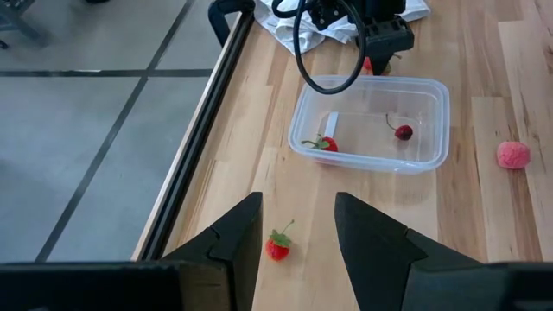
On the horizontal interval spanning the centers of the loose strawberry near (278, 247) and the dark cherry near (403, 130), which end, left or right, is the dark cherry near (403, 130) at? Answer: Right.
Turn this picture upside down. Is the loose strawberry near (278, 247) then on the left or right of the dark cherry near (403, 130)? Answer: Right.
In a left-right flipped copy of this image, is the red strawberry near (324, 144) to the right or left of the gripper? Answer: Left.
